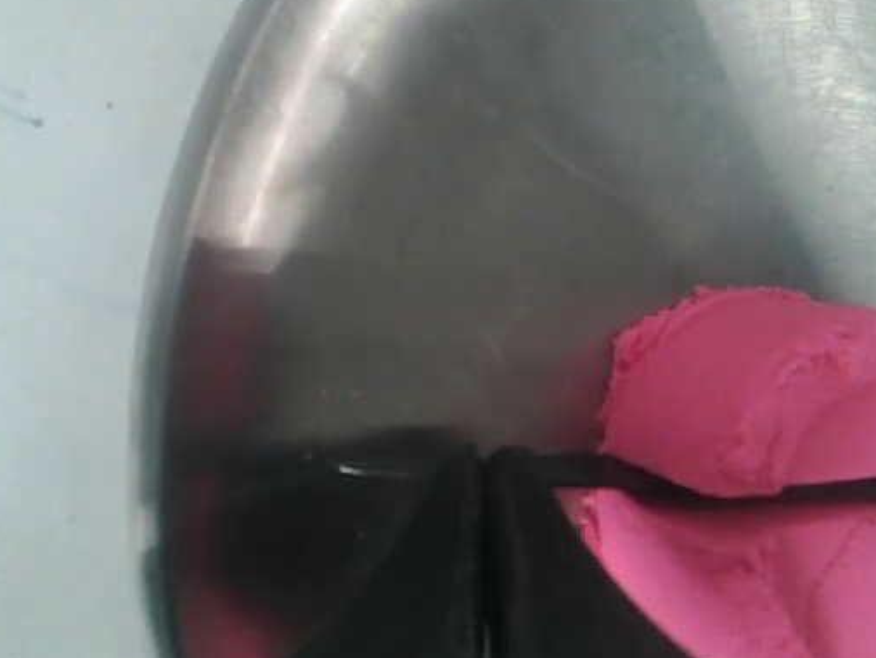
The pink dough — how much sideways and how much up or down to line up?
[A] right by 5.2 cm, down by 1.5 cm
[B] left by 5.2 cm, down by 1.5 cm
A
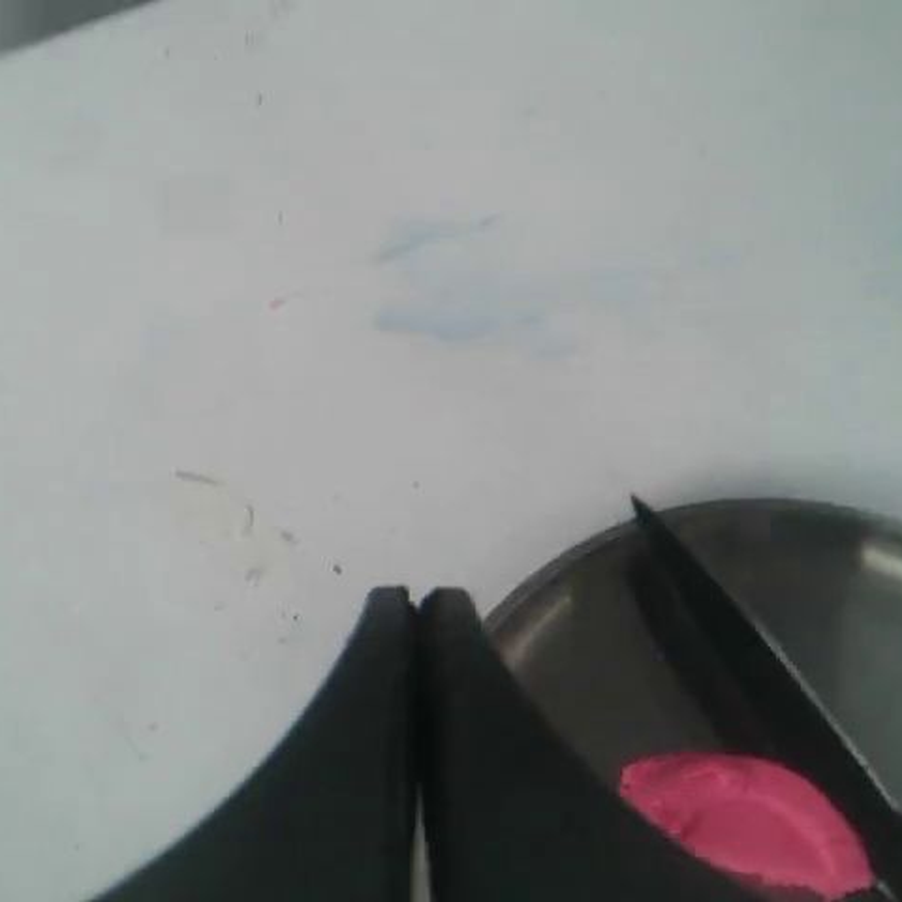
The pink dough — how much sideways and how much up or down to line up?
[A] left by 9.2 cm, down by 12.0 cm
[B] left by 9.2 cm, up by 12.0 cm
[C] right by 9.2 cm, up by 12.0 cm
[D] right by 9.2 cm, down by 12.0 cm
D
